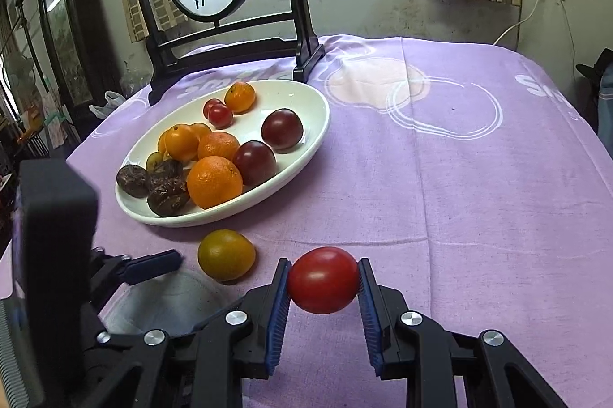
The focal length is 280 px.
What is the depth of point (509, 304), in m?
0.142
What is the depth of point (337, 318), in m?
0.163
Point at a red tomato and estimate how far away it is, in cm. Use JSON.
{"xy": [322, 282], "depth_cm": 10.5}
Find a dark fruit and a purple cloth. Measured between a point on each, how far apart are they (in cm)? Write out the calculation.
Dark fruit: at (282, 129), depth ≈ 25.4 cm
Purple cloth: at (453, 169), depth ≈ 23.2 cm
Gap across the image ≈ 16.3 cm
Depth gap = 25.4 − 23.2 = 2.2 cm
Distance = √(gap across the image² + depth gap²) = √(16.3² + 2.2²) = 16.4 cm
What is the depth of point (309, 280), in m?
0.106
